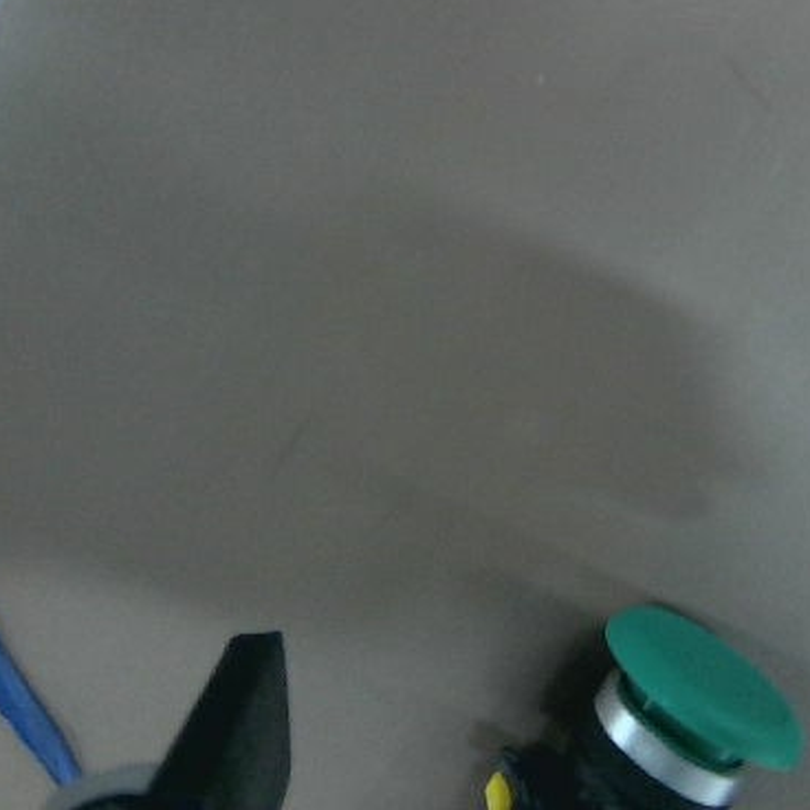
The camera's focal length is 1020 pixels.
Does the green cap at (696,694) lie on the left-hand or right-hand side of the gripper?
Right.

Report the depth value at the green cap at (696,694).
Around 169 mm.

